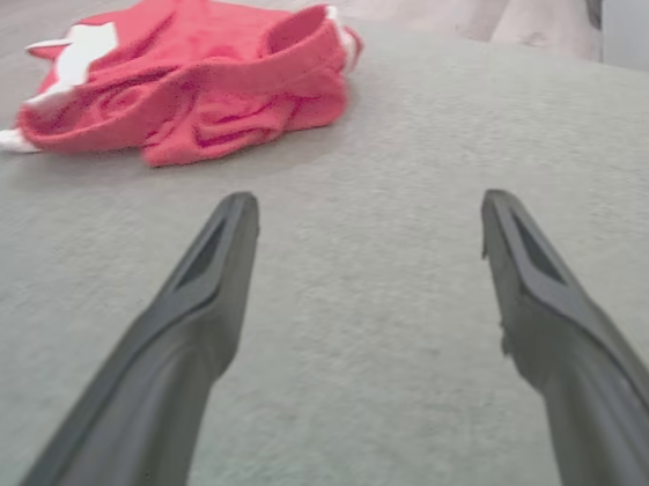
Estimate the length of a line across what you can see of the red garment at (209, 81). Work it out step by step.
True size ≈ 15.5 cm
Opposite edges: (53, 63), (347, 97)
Size in the image = √((347 − 53)² + (97 − 63)²) = 296 px
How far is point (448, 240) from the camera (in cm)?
23.6
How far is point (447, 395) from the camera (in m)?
0.18
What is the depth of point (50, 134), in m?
0.27
